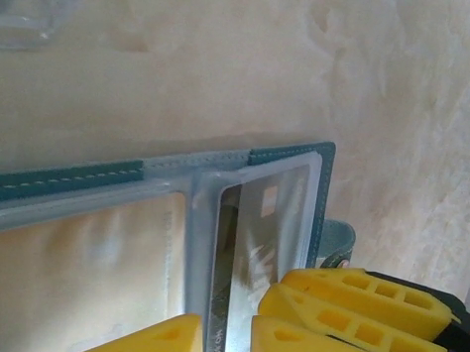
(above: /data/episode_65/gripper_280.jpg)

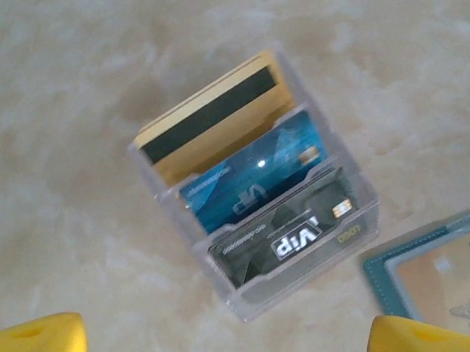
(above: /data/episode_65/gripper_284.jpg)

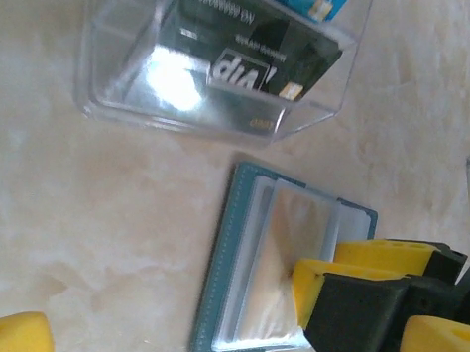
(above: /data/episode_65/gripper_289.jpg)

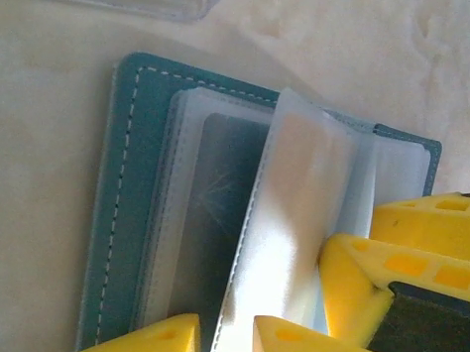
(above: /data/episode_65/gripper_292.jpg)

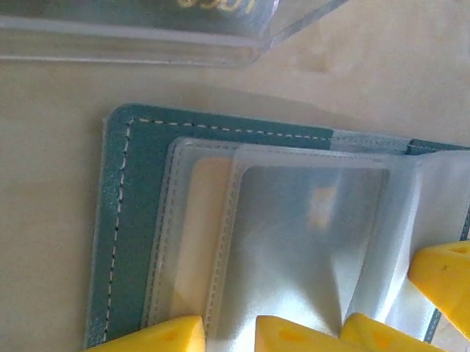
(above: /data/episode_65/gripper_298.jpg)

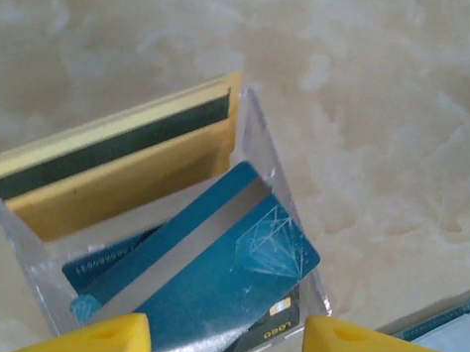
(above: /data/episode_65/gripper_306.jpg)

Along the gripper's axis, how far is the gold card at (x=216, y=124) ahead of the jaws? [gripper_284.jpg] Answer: The fingertips would draw even with the gold card at (x=216, y=124) after a forward move of 0.146 m.
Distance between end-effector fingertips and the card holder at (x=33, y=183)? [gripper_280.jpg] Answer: Distance from the fingertips to the card holder at (x=33, y=183): 0.057 m.
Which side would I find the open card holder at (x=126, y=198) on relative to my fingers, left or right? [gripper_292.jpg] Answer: Relative to the end effector, the open card holder at (x=126, y=198) falls on the left.
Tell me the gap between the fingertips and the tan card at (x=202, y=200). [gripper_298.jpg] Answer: From the end effector fingertips to the tan card at (x=202, y=200) it is 0.035 m.
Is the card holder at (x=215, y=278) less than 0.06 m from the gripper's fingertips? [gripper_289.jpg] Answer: No
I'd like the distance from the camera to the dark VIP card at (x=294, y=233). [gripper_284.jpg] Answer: From the lens, the dark VIP card at (x=294, y=233) is about 0.226 m away.
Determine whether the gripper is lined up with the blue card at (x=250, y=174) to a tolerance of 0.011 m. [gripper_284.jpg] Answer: No
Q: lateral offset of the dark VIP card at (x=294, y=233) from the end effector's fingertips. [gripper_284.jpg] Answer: The side-to-side move that centers the gripper on the dark VIP card at (x=294, y=233) is 0.039 m right.
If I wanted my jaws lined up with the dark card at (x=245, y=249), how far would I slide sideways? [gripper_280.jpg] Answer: With respect to the gripper tips, the lateral displacement of the dark card at (x=245, y=249) is 0.007 m right.
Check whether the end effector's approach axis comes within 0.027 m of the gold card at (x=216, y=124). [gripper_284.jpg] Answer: Yes
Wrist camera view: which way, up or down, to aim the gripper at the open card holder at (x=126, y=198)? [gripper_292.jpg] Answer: For the jaws to point directly at the open card holder at (x=126, y=198), the camera frame direction is up.
